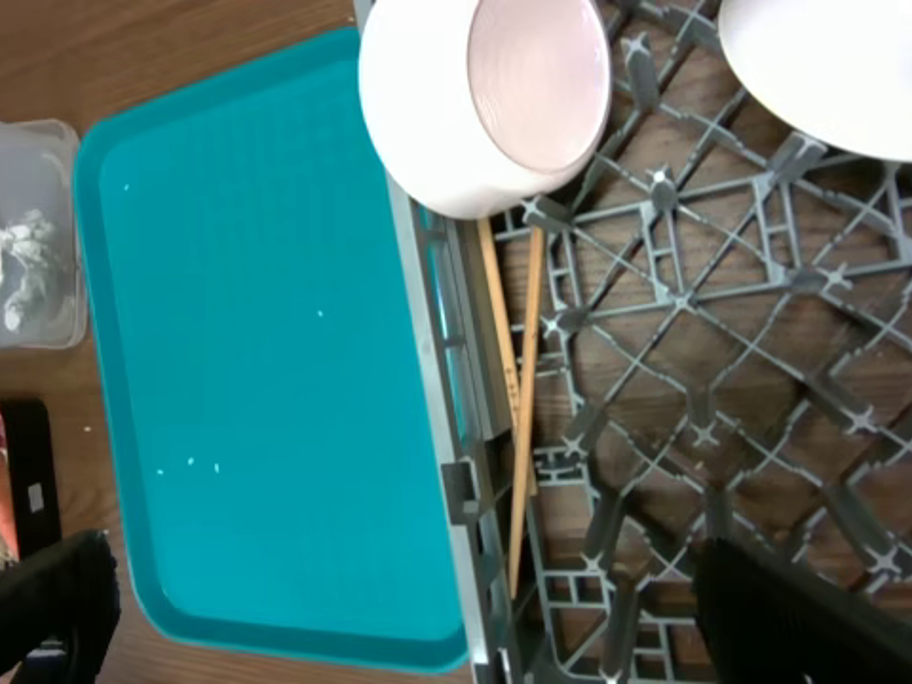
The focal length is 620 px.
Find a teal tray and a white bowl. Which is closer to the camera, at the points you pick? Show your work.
Teal tray: at (284, 512), depth ≈ 44.3 cm
White bowl: at (485, 73), depth ≈ 23.5 cm
Depths: 23.5 < 44.3
Closer: white bowl
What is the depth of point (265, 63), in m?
0.409
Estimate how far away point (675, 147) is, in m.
0.318
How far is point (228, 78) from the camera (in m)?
0.424
